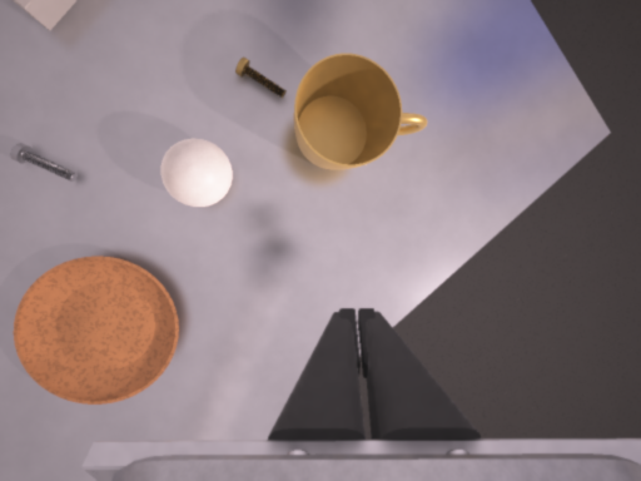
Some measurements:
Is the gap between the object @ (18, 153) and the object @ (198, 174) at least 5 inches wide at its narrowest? no
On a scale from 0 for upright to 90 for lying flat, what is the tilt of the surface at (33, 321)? 57 deg
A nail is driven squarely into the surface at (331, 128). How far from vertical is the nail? 0 deg
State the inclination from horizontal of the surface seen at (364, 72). 86 deg
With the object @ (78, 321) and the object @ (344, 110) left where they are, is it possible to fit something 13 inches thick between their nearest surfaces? no
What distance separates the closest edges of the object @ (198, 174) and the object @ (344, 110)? 3 inches
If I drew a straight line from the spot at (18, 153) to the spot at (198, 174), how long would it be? 7 inches
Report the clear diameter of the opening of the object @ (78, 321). 6 inches
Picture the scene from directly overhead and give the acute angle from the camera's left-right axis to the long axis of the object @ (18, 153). 26 deg
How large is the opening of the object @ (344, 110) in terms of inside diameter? 4 inches
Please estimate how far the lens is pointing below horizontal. 80 deg
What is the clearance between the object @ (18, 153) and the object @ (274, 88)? 8 inches
